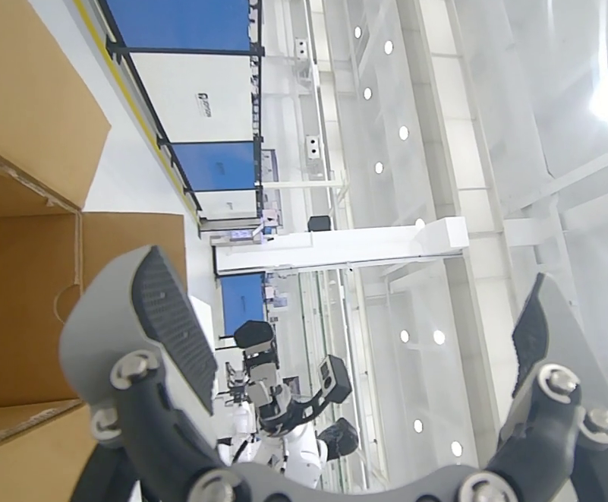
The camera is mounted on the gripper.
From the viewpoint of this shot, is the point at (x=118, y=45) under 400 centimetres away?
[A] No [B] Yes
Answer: [B] Yes
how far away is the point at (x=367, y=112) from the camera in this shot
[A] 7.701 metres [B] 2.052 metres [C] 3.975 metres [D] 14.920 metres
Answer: [A] 7.701 metres
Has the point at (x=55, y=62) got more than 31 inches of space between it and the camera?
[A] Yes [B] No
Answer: [B] No
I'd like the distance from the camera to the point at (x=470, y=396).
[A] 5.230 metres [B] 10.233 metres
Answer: [A] 5.230 metres
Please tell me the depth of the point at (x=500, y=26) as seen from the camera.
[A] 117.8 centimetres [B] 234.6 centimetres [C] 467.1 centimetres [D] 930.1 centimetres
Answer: [C] 467.1 centimetres
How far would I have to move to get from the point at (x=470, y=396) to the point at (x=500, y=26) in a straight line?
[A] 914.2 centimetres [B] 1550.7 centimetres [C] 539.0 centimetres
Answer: [C] 539.0 centimetres
